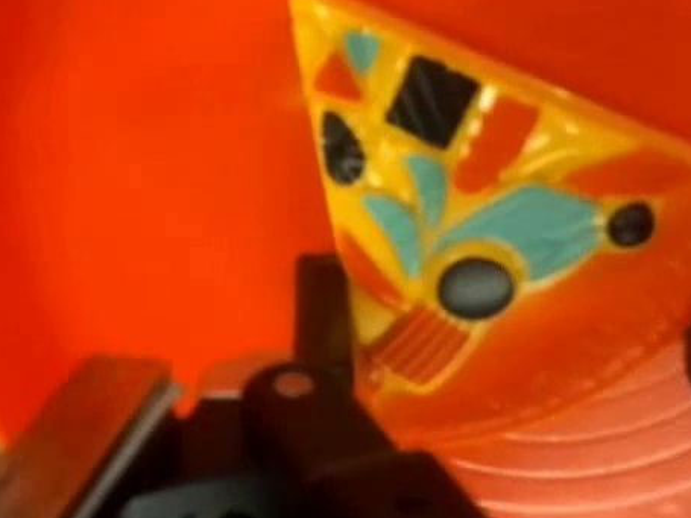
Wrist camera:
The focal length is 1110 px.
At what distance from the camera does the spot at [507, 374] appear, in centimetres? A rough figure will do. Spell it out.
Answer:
sixteen centimetres
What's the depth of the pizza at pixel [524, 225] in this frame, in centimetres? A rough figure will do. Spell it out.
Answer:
fifteen centimetres
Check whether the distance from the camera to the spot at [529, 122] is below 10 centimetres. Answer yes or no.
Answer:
no
